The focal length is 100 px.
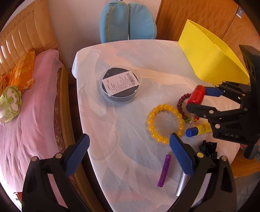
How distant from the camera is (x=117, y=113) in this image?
0.571 feet

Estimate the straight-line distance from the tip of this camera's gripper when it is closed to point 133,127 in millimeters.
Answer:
37

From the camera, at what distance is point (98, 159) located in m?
0.14

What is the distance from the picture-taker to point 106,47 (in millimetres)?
249

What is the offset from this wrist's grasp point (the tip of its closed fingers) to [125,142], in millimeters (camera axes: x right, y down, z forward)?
(-6, 24, 24)

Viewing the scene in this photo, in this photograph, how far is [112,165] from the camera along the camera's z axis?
137 mm

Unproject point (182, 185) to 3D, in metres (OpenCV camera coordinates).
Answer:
(0.094, 0.137, 0.116)

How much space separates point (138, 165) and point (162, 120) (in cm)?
9.2

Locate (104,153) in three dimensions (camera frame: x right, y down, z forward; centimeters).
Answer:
(-3.9, 7.4, 14.5)

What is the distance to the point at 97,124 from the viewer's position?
0.16m

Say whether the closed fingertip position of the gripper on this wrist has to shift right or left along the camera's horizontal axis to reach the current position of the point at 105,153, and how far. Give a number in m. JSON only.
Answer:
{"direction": "left", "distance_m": 0.038}

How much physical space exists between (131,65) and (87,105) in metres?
0.14

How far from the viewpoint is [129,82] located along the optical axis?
178 mm

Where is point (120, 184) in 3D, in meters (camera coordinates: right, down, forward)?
(-0.014, 0.125, 0.125)

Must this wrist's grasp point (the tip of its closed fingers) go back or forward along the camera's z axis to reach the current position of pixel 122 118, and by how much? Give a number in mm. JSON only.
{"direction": "forward", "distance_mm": 40}

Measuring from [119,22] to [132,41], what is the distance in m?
0.40

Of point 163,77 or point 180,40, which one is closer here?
point 163,77

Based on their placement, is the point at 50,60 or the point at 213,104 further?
the point at 50,60

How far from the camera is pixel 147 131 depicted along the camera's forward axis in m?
0.17

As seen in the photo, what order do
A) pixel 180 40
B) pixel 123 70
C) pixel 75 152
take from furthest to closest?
1. pixel 180 40
2. pixel 123 70
3. pixel 75 152

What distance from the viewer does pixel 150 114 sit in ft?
0.56

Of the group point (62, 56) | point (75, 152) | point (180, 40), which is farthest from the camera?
point (62, 56)

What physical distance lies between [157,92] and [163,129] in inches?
3.04

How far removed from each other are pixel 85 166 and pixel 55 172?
819mm

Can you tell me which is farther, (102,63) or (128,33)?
(128,33)

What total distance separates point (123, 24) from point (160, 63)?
517mm

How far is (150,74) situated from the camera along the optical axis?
218mm
